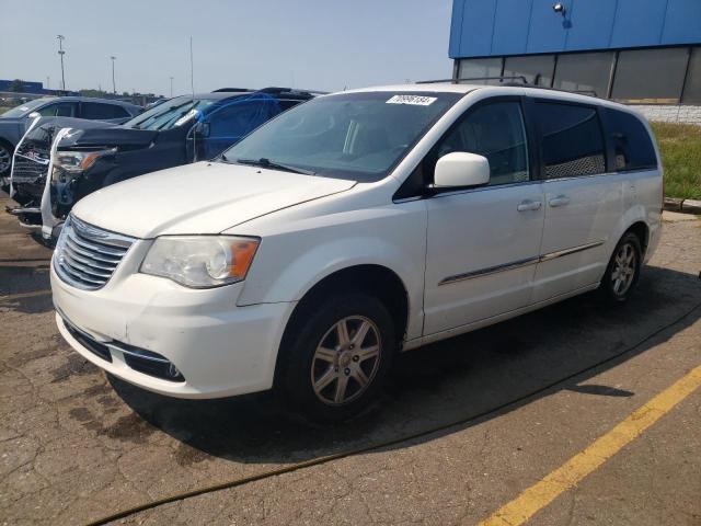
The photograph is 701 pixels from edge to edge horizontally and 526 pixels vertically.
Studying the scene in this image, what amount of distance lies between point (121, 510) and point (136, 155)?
4.11m

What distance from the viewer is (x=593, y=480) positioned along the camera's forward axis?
2.66 metres

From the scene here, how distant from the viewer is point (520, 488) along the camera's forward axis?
2588mm

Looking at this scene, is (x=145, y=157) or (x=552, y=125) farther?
(x=145, y=157)

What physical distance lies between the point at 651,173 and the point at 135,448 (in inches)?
184

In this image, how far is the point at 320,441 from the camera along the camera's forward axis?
114 inches

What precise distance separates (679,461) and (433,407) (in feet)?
4.14

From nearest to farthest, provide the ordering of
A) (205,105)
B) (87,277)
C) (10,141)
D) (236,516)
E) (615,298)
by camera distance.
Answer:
(236,516), (87,277), (615,298), (205,105), (10,141)

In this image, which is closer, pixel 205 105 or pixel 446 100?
pixel 446 100

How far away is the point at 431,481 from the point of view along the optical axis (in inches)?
102

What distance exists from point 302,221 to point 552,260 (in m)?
2.15

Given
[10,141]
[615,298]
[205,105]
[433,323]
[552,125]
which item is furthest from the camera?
[10,141]

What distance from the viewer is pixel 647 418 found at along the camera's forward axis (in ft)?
10.6

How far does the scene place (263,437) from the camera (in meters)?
2.90

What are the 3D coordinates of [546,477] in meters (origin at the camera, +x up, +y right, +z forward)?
(-1.01, 0.92, 2.67)

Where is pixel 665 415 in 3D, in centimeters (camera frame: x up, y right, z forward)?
(-88, 182, 327)

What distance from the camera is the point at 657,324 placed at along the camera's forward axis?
4.80m

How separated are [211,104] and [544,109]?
3.91 meters

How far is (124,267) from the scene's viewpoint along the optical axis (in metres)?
2.64

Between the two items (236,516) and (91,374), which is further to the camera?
(91,374)

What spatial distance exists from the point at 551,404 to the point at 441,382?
2.17 feet

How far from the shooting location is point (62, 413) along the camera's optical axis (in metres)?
3.06

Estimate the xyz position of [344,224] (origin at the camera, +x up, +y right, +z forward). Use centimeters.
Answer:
(19, -3, 281)
